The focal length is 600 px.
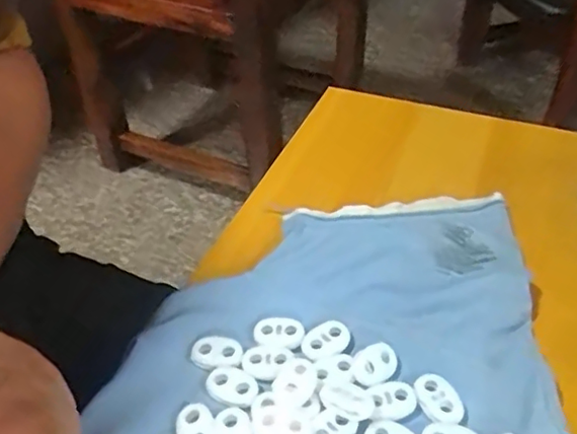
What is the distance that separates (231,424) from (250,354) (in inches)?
1.26

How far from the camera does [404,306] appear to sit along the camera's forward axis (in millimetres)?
274

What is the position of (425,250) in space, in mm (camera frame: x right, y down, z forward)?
(69, 17, 301)

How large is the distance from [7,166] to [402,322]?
0.610 ft

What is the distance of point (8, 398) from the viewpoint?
12.6 centimetres

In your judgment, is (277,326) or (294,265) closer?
(277,326)

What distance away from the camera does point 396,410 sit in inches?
9.14

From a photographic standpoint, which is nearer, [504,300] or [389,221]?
[504,300]

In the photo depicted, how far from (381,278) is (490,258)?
56 millimetres

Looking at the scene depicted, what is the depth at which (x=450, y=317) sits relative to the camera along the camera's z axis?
0.877ft

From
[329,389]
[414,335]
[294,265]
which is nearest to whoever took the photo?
[329,389]

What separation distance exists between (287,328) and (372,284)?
49 millimetres

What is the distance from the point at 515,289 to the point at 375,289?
0.06 metres

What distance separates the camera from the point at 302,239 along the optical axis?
0.997 ft

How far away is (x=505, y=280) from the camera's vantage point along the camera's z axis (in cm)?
27.8

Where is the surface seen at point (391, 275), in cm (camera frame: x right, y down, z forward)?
(5.0, 2.8, 29.0)

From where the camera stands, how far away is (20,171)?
0.864 feet

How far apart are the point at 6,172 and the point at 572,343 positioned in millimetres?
258

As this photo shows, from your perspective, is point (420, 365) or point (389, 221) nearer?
point (420, 365)

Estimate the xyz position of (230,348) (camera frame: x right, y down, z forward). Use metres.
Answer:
(-0.025, 0.056, 0.257)

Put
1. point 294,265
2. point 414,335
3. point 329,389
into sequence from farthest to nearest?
point 294,265 > point 414,335 > point 329,389

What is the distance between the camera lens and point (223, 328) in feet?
0.87

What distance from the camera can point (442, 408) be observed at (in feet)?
0.76
